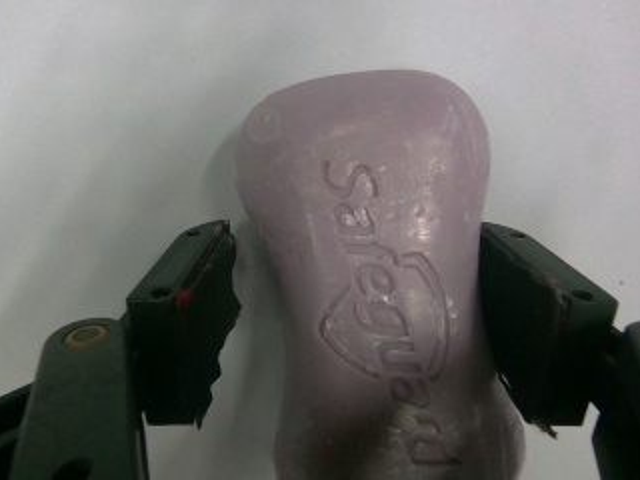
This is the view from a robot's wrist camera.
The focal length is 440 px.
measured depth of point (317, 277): 7.6 cm
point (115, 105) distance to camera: 10.4 cm
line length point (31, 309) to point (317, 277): 7.7 cm
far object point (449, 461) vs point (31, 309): Point (31, 309)
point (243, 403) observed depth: 10.7 cm
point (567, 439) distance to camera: 10.9 cm
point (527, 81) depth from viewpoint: 10.6 cm
